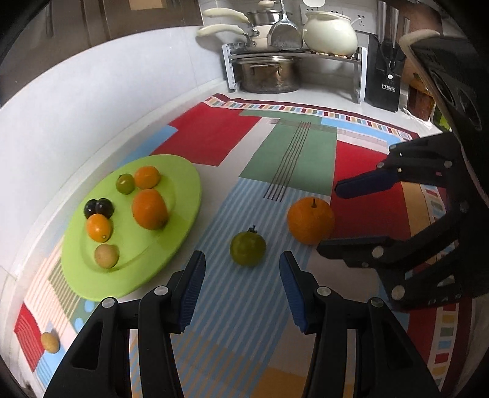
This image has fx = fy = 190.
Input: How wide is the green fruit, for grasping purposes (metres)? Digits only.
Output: 0.029
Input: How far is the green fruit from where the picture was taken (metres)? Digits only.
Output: 0.136
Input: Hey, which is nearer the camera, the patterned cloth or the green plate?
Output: patterned cloth
